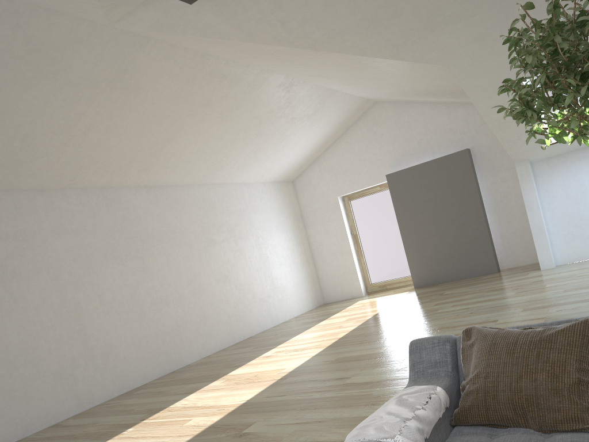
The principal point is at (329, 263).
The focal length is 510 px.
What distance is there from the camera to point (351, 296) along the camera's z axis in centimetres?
1088

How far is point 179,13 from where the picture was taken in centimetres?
466

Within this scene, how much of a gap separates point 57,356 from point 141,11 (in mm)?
4001

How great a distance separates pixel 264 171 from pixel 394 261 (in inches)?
125

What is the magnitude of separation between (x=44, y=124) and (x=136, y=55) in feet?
3.99

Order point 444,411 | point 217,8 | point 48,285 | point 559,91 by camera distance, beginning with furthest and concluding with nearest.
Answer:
1. point 48,285
2. point 217,8
3. point 559,91
4. point 444,411

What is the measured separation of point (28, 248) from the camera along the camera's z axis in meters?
6.05

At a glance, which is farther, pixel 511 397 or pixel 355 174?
pixel 355 174

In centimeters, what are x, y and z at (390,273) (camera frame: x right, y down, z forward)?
(125, 20, 1058)

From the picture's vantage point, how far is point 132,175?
7238 millimetres

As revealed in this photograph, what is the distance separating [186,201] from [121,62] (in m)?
3.31

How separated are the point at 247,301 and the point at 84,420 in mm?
3801

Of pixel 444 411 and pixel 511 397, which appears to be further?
pixel 444 411

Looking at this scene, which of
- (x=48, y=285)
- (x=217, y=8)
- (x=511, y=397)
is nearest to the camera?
(x=511, y=397)

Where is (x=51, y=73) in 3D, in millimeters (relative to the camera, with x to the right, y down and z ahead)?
(-2649, -1802, 4859)

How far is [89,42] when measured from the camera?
15.7 ft

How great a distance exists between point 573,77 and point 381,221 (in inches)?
333

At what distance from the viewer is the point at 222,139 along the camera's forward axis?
307 inches

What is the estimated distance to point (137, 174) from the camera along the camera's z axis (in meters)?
7.30

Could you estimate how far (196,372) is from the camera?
6854 millimetres

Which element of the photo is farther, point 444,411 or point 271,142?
point 271,142

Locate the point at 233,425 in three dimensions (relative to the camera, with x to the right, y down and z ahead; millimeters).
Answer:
(-763, 1288, 4057)

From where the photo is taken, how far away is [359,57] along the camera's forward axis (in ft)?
17.9
